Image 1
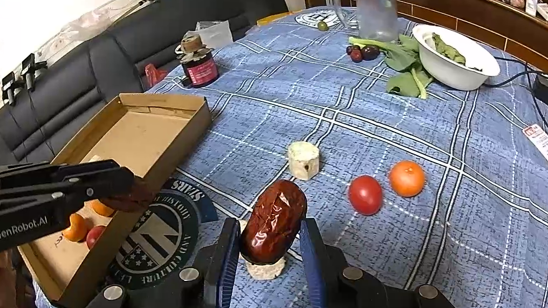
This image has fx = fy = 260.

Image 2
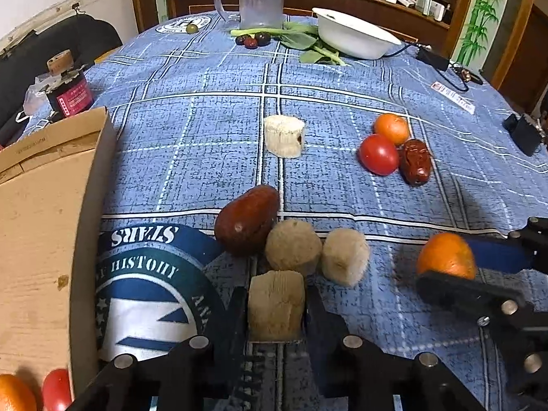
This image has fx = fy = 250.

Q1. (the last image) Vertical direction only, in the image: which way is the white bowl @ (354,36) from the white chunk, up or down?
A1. up

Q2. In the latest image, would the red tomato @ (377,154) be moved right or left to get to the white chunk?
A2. left

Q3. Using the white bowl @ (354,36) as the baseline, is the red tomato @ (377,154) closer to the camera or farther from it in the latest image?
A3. closer

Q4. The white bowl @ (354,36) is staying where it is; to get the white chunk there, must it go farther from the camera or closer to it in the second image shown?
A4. farther

